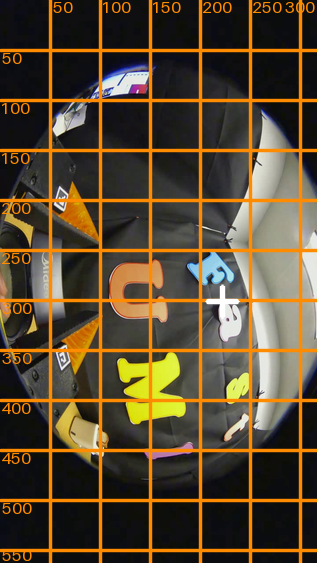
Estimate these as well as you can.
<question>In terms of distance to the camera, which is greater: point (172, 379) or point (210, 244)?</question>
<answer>Point (210, 244)</answer>
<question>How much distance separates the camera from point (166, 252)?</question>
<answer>28.6 in</answer>
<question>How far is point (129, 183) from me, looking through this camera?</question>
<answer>22.7 in</answer>
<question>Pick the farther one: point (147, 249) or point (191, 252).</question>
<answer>Point (191, 252)</answer>
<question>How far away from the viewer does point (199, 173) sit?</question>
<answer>22.7 in</answer>
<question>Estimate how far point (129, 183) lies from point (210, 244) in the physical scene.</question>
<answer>27.4 in</answer>
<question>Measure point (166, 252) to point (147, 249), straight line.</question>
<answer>4.8 in</answer>
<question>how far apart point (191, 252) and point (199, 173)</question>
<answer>19.4 in</answer>
